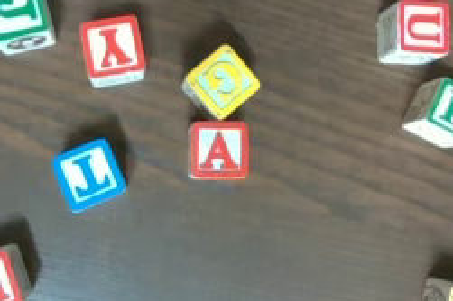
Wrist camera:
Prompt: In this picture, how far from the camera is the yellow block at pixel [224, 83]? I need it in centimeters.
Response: 31.2 centimeters

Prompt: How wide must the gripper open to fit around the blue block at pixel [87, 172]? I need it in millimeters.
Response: 30 millimeters

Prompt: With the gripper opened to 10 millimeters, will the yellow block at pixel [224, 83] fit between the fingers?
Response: no

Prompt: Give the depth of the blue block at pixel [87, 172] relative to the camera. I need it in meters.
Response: 0.301 meters

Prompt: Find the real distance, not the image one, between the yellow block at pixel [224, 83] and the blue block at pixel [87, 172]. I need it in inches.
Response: 3.4 inches

